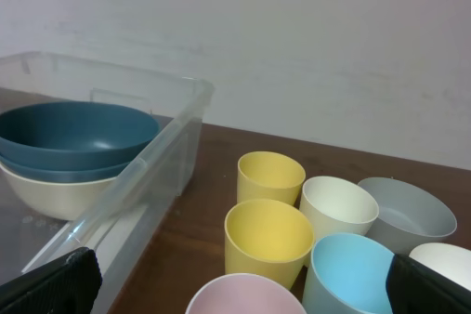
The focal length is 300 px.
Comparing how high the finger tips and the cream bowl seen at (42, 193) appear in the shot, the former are lower.
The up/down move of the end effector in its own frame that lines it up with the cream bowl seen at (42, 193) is 69 mm down.
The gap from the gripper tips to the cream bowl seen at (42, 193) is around 261 mm.
